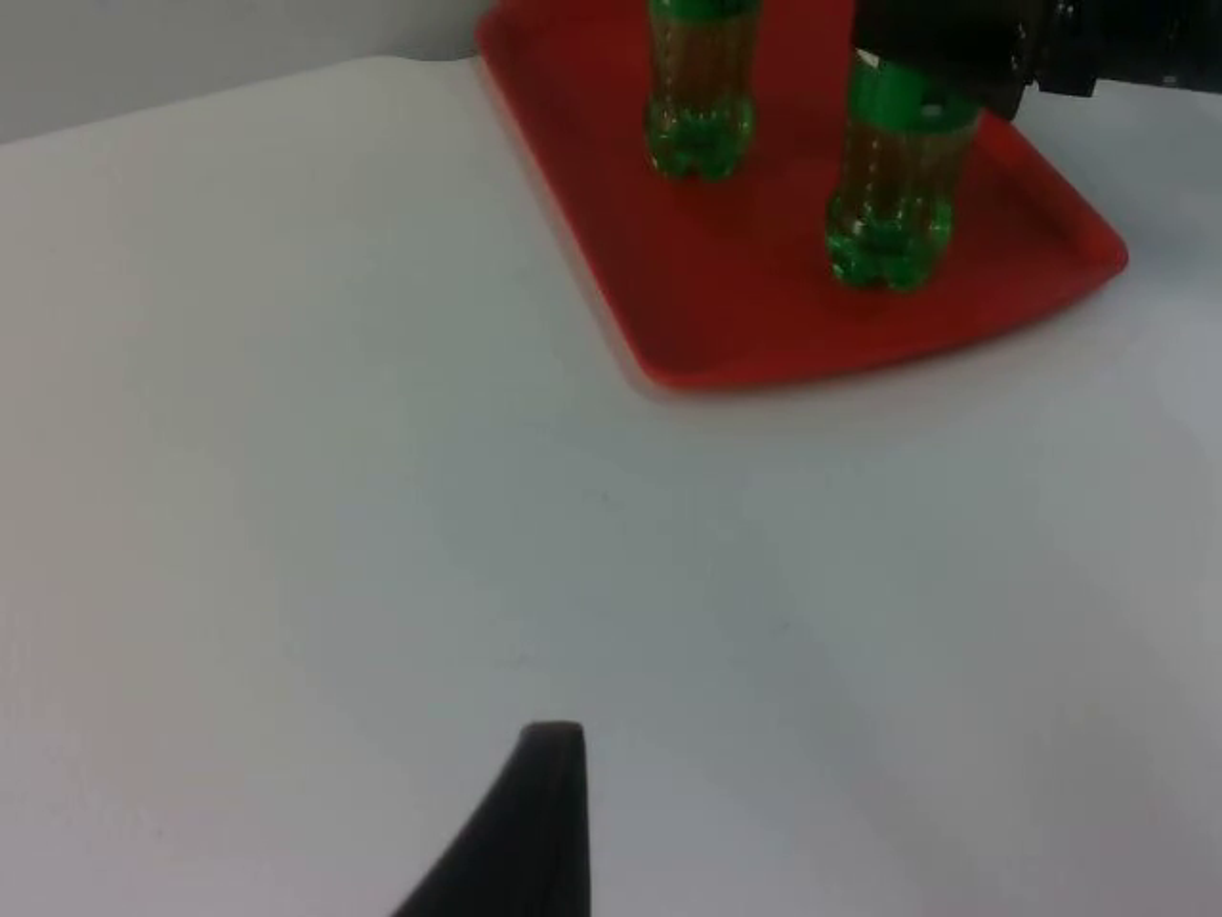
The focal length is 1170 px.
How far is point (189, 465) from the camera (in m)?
0.52
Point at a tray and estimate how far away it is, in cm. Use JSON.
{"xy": [722, 295], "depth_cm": 58.2}
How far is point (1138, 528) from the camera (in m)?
0.49
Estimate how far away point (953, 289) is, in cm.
58.3
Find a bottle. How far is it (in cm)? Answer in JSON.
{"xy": [909, 128], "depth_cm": 51.2}
